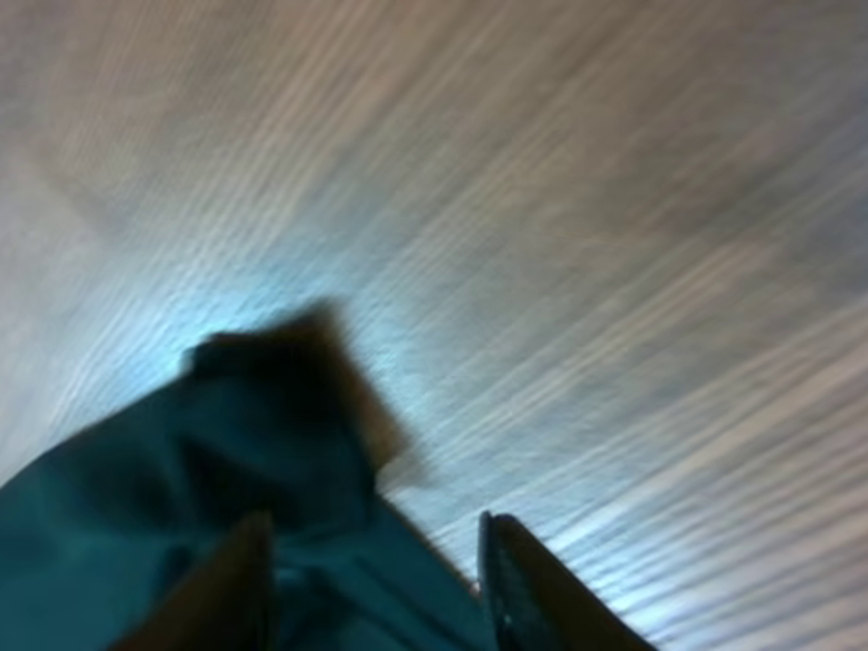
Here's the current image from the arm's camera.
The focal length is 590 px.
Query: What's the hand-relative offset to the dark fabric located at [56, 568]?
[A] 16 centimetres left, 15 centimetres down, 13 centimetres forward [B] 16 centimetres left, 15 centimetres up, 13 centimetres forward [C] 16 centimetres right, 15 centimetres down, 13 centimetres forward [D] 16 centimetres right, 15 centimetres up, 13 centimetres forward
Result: A
